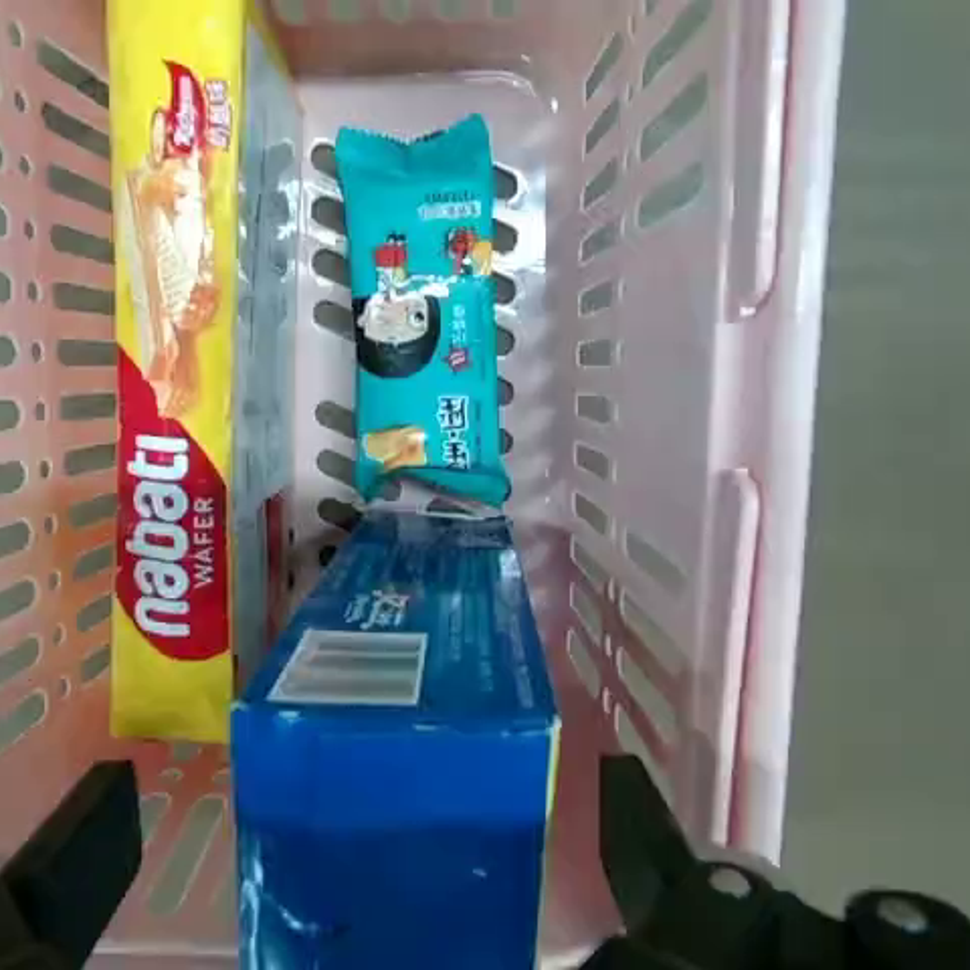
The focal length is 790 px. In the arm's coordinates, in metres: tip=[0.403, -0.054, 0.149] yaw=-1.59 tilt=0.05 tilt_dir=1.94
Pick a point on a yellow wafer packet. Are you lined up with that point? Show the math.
Yellow wafer packet: at (176, 407)
Where the gripper would land: (376, 762)
Offset right in the picture ≈ -0.054 m
Offset up in the picture ≈ 0.069 m
Picture right, in the arm's axes = (cos(yaw), sin(yaw)) = (cos(-1.59), sin(-1.59)) = (-0.019, -1.000)
Picture up, in the arm's axes = (-sin(yaw), cos(yaw)) = (1.000, -0.019)
Move = offset right × picture right + offset up × picture up = -0.054 × (-0.019, -1.000) + 0.069 × (1.000, -0.019) = (0.070, 0.053) m
Target = tip + move = (0.403, -0.054) + (0.070, 0.053) = (0.473, -0.001) m
Length of the move = √(0.070² + 0.053²) = 0.088 m
Lined up (within 0.02 m)? 0.088 ≥ 0.02, so no
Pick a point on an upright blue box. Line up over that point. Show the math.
Upright blue box: at (397, 748)
Where the gripper would land: (376, 762)
Offset right in the picture ≈ 0.007 m
Offset up in the picture ≈ 0.017 m
Picture right, in the arm's axes = (cos(yaw), sin(yaw)) = (cos(-1.59), sin(-1.59)) = (-0.019, -1.000)
Picture up, in the arm's axes = (-sin(yaw), cos(yaw)) = (1.000, -0.019)
Move = offset right × picture right + offset up × picture up = 0.007 × (-0.019, -1.000) + 0.017 × (1.000, -0.019) = (0.017, -0.007) m
Target = tip + move = (0.403, -0.054) + (0.017, -0.007) = (0.420, -0.061) m
Length of the move = √(0.017² + (-0.007)²) = 0.018 m
Lined up already (within 0.02 m)? 0.018 < 0.02, so yes
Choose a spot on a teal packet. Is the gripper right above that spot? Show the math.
Teal packet: at (421, 334)
Where the gripper would land: (376, 762)
Offset right in the picture ≈ 0.005 m
Offset up in the picture ≈ 0.090 m
Picture right, in the arm's axes = (cos(yaw), sin(yaw)) = (cos(-1.59), sin(-1.59)) = (-0.019, -1.000)
Picture up, in the arm's axes = (-sin(yaw), cos(yaw)) = (1.000, -0.019)
Move = offset right × picture right + offset up × picture up = 0.005 × (-0.019, -1.000) + 0.090 × (1.000, -0.019) = (0.090, -0.007) m
Target = tip + move = (0.403, -0.054) + (0.090, -0.007) = (0.493, -0.061) m
Length of the move = √(0.090² + (-0.007)²) = 0.090 m
Lined up (within 0.02 m)? 0.090 ≥ 0.02, so no
